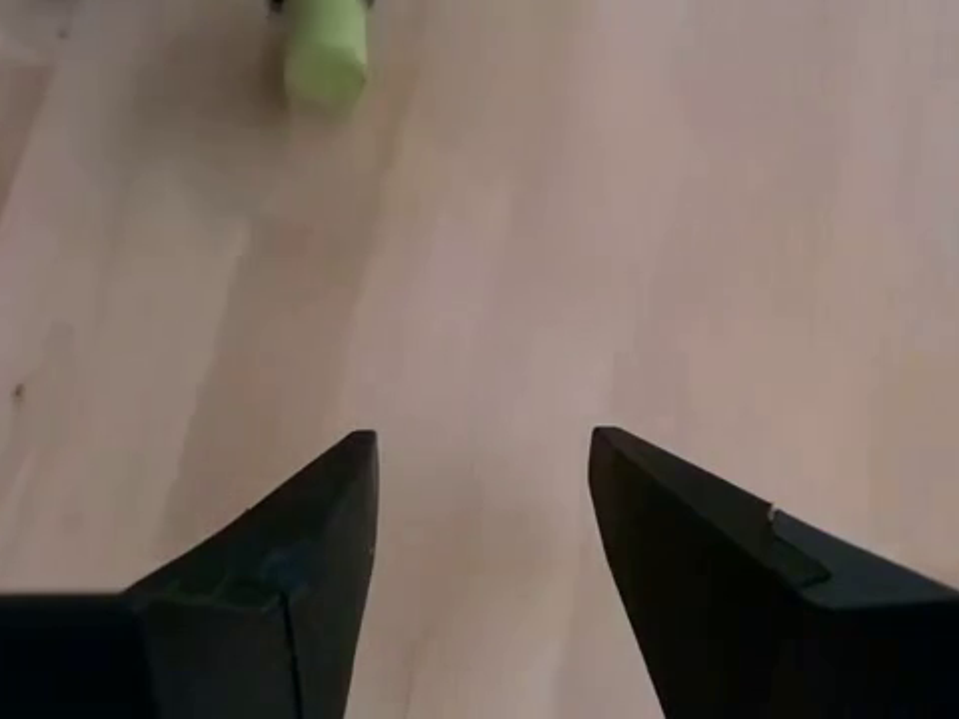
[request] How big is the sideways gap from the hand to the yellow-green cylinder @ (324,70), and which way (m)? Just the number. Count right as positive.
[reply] -0.045
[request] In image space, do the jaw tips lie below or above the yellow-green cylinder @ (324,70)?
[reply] below
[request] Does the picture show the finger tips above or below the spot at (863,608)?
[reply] above
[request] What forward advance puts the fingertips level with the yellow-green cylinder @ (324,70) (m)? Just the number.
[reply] 0.164
